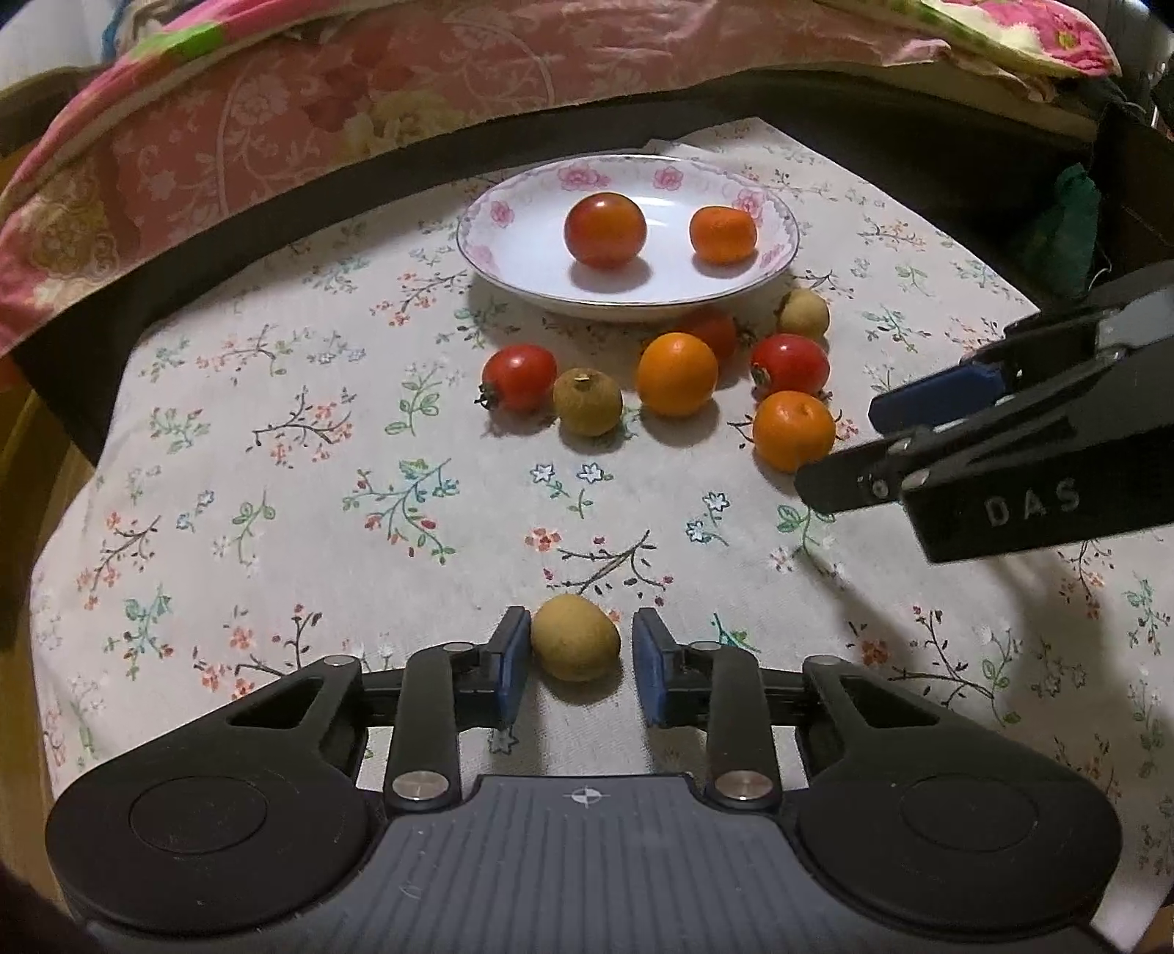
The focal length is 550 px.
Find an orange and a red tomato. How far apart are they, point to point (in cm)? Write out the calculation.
Orange: at (679, 365), depth ≈ 20.1 cm
Red tomato: at (784, 362), depth ≈ 20.5 cm
Offset across the image ≈ 4.4 cm
Depth offset = 20.5 - 20.1 = 0.4 cm
Straight-line distance = √(offset across the image² + depth offset²) = √(4.4² + 0.4²) = 4.4 cm
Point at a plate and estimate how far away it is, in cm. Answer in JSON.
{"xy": [511, 233], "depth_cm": 28.8}
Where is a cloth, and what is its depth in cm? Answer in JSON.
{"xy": [303, 485], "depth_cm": 20.6}
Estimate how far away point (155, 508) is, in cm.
19.9
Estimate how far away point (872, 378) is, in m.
0.228
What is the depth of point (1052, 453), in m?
0.068
